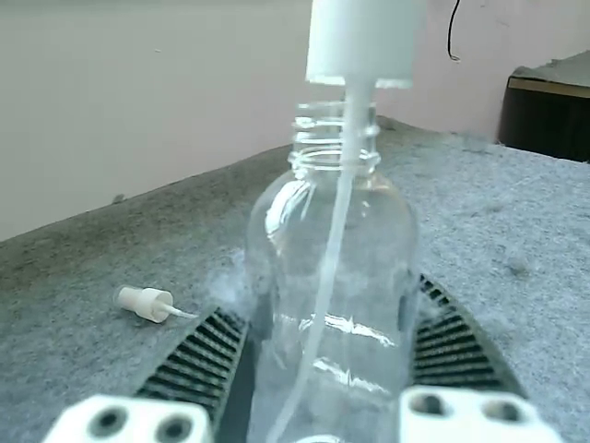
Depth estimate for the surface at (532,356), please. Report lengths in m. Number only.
0.264
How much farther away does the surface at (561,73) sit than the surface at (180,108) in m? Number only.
0.597
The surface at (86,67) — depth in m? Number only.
0.412
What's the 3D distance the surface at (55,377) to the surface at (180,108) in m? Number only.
0.328
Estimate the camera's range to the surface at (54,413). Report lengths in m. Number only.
0.239
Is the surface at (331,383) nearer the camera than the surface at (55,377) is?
yes
